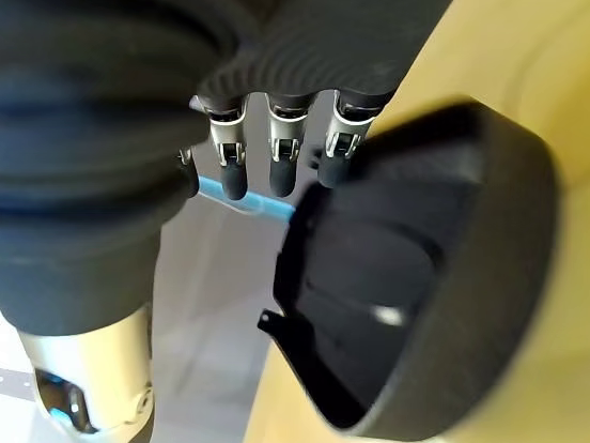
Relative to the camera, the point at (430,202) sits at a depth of 7.8 inches.
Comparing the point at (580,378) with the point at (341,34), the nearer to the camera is the point at (341,34).
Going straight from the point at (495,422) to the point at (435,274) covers 2.8 inches.
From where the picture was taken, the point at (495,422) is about 5.3 inches away.
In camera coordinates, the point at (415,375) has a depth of 5.0 inches.
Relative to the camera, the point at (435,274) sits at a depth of 7.3 inches.
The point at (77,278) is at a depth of 2.3 inches.
